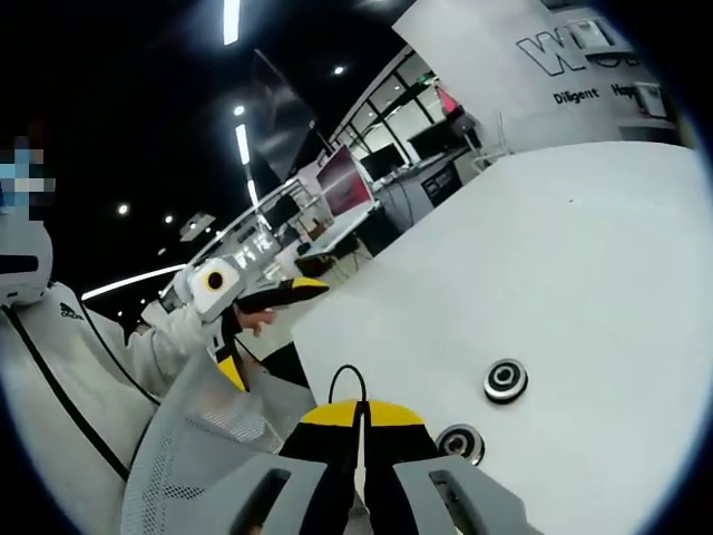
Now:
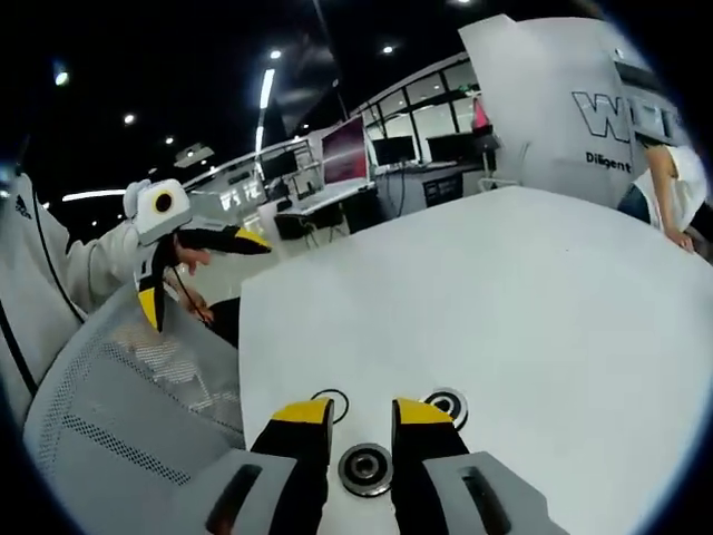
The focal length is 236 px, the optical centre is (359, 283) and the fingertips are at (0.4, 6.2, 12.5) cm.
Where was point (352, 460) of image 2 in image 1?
[445, 442]
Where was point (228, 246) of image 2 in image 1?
[289, 299]
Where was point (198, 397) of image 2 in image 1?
[273, 443]
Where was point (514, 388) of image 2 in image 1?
[560, 343]
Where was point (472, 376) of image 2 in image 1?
[524, 342]
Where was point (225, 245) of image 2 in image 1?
[286, 299]
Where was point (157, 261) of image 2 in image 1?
[226, 332]
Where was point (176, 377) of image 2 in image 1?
[250, 431]
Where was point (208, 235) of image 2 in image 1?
[267, 295]
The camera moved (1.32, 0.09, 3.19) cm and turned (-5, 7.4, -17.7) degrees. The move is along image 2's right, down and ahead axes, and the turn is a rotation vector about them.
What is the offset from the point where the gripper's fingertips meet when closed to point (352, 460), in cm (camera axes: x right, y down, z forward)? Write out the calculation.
Same point in image 1: (445, 442)
Lens distortion: too large to triangulate
Estimated depth ≈ 13.6 cm
Right of the camera ≈ -0.5 cm
Down from the camera ≈ 12.9 cm
From the fingertips = (right, down, depth) - fingertips = (-0.5, 12.9, 13.6) - (0.4, 6.2, 12.5) = (-0.9, 6.7, 1.1) cm
Would closing now pinch that exact spot? no
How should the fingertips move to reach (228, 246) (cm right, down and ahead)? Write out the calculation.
Same point in image 1: (289, 299)
Lens distortion: too large to triangulate
Estimated depth ≈ 25.0 cm
Right of the camera ≈ -15.7 cm
Down from the camera ≈ -4.4 cm
From the fingertips = (right, down, depth) - fingertips = (-15.7, -4.4, 25.0) - (0.4, 6.2, 12.5) = (-16.1, -10.6, 12.5) cm
Would closing now pinch that exact spot? no
